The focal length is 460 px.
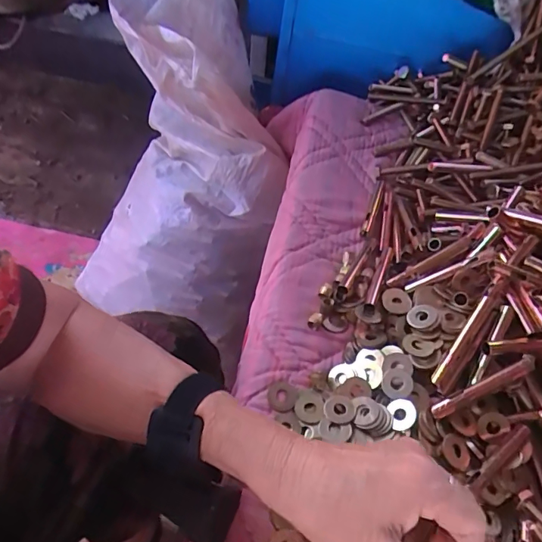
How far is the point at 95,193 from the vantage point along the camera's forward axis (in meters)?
1.218

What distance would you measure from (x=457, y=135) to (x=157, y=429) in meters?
0.452

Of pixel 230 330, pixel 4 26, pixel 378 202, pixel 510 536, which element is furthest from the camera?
pixel 4 26

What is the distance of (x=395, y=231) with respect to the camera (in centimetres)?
48.9

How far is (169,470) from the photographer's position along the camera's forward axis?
30.8cm

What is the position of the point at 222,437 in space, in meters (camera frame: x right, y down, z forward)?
(-0.028, 0.098, 0.270)

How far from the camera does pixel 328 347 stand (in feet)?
1.337

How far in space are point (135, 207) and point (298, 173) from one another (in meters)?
0.338

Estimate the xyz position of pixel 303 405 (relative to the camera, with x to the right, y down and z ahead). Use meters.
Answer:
(0.027, 0.109, 0.370)

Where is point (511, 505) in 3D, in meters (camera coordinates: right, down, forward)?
(0.182, 0.177, 0.345)

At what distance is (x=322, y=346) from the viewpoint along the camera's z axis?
40.6 cm

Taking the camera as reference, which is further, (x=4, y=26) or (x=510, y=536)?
(x=4, y=26)

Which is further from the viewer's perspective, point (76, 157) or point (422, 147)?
point (76, 157)

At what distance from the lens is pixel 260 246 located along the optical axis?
717 millimetres

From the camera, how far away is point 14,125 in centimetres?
140.9

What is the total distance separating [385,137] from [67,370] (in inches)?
18.38

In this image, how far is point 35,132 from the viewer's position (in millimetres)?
1384

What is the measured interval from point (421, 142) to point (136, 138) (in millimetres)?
1082

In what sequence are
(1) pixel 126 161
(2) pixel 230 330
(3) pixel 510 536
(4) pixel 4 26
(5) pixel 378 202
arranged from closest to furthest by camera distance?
(3) pixel 510 536 < (5) pixel 378 202 < (2) pixel 230 330 < (4) pixel 4 26 < (1) pixel 126 161

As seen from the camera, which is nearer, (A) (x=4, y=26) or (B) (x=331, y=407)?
(B) (x=331, y=407)

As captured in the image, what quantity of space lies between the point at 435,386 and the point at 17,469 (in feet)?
1.109

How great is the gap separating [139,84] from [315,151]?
2.792ft

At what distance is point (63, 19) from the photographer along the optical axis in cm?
110.6
